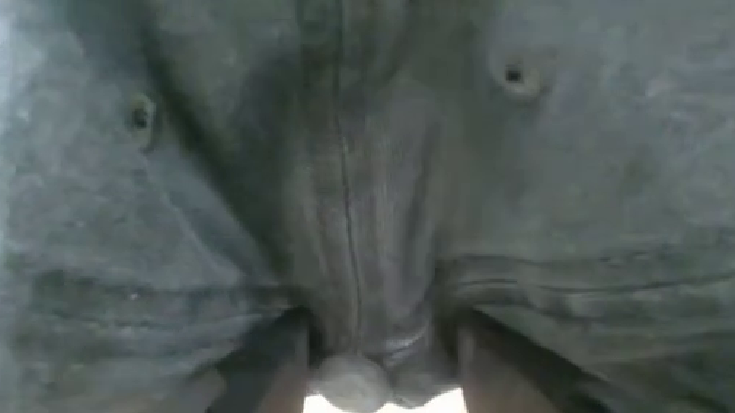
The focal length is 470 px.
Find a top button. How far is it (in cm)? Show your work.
Position in the image: (350, 378)
Endpoints: (319, 366), (388, 401)
Size in the image = √((388 − 319)² + (401 − 366)²) = 77 px
True size ≈ 1.9 cm
Distance from the camera = focal length × true size ÷ size in the image = 470 × 1.9 ÷ 77 = 11.6 cm
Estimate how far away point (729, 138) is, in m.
0.097
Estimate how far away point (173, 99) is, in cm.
10.1
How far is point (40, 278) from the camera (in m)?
0.106
